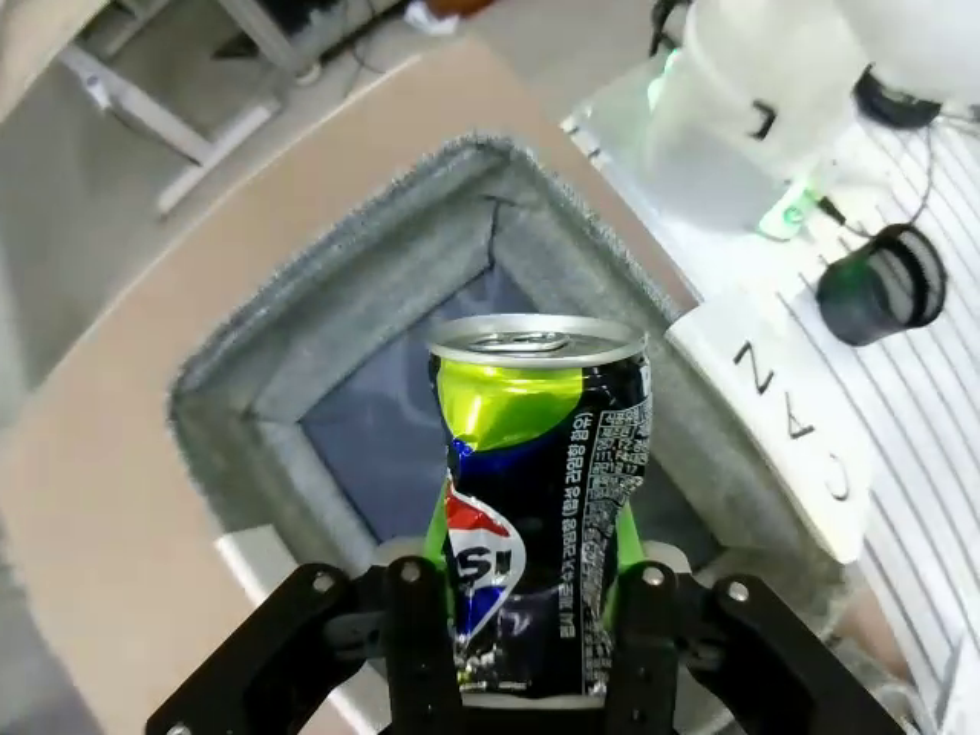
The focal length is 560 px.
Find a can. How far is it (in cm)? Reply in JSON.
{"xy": [542, 394], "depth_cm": 10.7}
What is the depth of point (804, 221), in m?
0.35
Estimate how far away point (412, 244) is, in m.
0.27
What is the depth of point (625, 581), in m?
0.10
